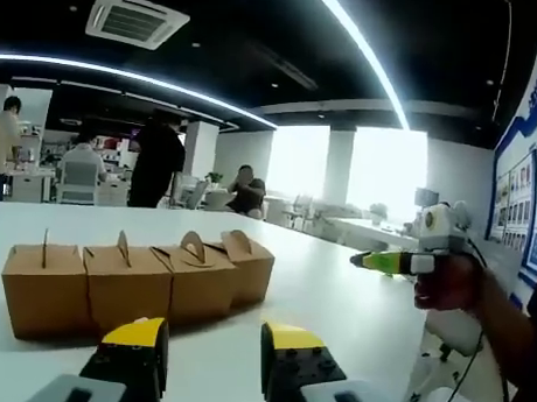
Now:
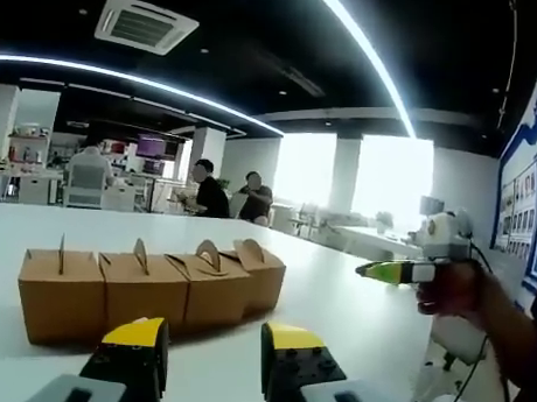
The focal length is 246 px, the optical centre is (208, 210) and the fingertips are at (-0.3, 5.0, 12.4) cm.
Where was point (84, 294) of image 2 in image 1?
[68, 287]
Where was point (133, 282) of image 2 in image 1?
[115, 274]
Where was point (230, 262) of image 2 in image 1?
[216, 254]
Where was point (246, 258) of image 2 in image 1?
[233, 249]
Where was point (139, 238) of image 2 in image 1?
[122, 230]
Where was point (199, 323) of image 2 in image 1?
[184, 314]
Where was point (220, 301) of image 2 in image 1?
[205, 292]
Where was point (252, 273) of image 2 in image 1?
[239, 264]
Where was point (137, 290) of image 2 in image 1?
[120, 283]
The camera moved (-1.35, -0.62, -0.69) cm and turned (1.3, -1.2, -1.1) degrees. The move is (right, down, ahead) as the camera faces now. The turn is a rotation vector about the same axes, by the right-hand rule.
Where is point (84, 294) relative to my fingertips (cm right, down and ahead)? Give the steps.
Match in image 1: (68, 287)
Lens distortion: too large to triangulate
Estimated depth ≈ 22.2 cm
Right of the camera ≈ -12.9 cm
Down from the camera ≈ 8.7 cm
From the fingertips = (right, down, depth) − fingertips = (-12.9, 8.7, 22.2) − (-0.3, 5.0, 12.4) = (-12.6, 3.7, 9.8) cm
Would the fingertips close on that exact spot? no
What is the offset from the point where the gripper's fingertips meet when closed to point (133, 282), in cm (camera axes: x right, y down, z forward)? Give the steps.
Match in image 1: (115, 274)
Lens distortion: too large to triangulate
Estimated depth ≈ 24.9 cm
Right of the camera ≈ -8.1 cm
Down from the camera ≈ 7.8 cm
From the fingertips = (right, down, depth) − fingertips = (-8.1, 7.8, 24.9) − (-0.3, 5.0, 12.4) = (-7.8, 2.8, 12.5) cm
Would the fingertips close on that exact spot? no
